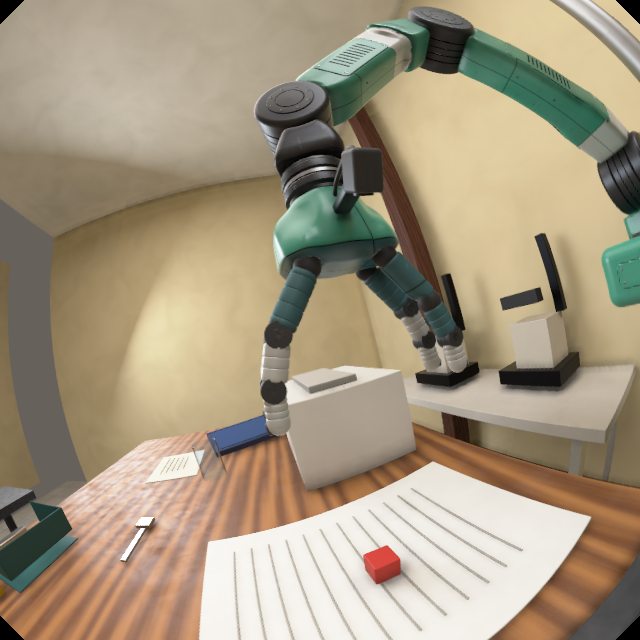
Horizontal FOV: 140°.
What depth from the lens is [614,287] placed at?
175mm

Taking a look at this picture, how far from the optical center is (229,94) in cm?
138.6

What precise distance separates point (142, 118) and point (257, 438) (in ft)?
7.567

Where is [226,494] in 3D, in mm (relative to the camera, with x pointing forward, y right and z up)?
(447, -198, -370)

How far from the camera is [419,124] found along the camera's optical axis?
3.987 feet

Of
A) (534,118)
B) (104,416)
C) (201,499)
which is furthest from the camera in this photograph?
(104,416)

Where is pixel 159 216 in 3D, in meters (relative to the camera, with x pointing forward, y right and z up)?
(2.291, -1.714, 1.106)

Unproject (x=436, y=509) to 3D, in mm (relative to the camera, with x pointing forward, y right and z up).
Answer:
(269, 159, -259)

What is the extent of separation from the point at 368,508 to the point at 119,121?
8.386 feet

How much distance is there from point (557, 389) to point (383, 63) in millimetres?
1037

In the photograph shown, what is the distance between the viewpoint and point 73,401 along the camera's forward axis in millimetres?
1809

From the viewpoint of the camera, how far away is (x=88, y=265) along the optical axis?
203.5cm

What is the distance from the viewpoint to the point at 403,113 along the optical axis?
4.250 feet

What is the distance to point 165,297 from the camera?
2217mm

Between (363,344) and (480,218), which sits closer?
(480,218)

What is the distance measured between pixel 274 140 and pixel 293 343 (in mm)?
2275

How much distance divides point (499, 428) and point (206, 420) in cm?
232.2

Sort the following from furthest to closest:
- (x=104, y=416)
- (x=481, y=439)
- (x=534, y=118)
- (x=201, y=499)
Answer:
(x=104, y=416), (x=481, y=439), (x=534, y=118), (x=201, y=499)

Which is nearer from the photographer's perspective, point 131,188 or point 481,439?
point 481,439

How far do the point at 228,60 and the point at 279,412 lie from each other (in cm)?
211.4

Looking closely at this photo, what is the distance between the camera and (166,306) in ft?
7.247

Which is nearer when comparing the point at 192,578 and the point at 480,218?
the point at 192,578

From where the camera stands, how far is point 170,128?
4.905 feet
